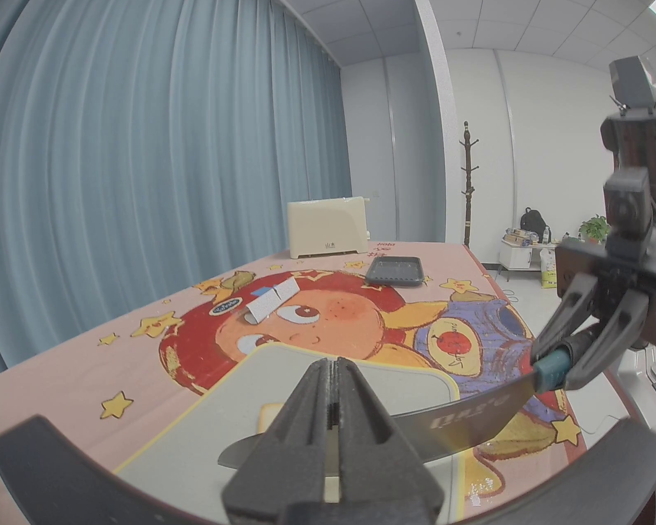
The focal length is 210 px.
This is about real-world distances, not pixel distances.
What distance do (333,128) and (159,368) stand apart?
270.1cm

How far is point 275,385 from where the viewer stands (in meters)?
0.17

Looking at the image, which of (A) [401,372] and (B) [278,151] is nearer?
(A) [401,372]

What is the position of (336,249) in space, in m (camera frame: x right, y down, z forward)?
(0.024, -0.037, 0.603)

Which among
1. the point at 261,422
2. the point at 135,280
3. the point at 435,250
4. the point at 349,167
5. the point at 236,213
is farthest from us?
the point at 349,167

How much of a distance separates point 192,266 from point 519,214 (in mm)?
3212

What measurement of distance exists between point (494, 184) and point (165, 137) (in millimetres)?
3036

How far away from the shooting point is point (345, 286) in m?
0.39

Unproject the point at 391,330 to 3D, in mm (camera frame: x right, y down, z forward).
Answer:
(76, 82, 247)

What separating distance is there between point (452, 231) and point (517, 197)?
1.48 meters

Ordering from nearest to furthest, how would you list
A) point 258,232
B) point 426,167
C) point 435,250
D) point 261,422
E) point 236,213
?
point 261,422 < point 435,250 < point 236,213 < point 258,232 < point 426,167

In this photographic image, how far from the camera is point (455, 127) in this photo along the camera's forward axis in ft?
4.14

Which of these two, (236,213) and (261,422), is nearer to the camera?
(261,422)

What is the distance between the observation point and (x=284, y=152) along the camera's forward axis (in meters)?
1.48

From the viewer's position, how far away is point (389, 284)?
372 mm

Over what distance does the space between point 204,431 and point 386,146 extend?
9.890ft

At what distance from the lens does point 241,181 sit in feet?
3.75

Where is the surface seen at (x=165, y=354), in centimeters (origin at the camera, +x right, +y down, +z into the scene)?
(-19.3, 11.2, 20.6)

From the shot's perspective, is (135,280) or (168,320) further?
(135,280)

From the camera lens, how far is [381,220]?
2.82 metres

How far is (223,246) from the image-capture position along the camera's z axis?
1065 millimetres

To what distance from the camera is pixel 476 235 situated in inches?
90.59

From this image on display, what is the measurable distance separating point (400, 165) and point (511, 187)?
4.662 ft
